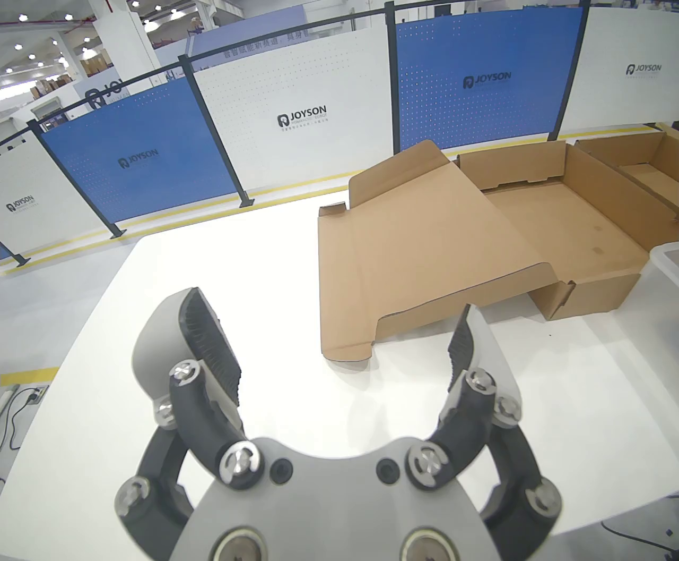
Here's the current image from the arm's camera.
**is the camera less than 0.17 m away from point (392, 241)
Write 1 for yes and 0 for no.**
0

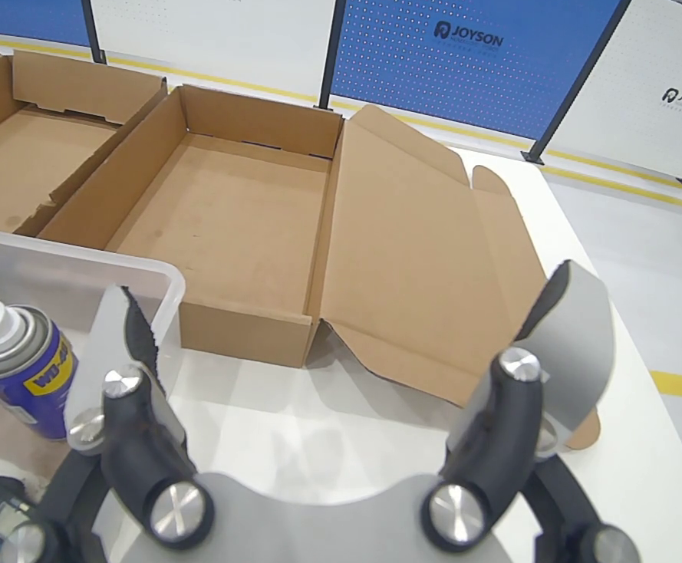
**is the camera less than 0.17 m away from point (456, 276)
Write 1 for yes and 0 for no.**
0

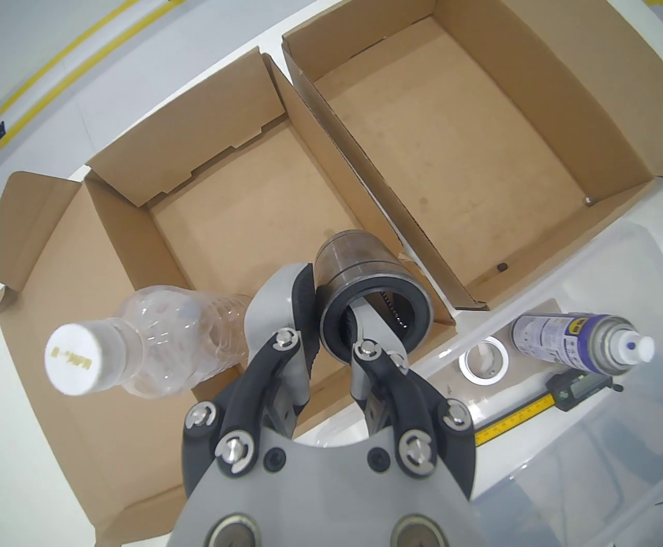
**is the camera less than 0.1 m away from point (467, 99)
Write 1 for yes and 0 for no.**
0

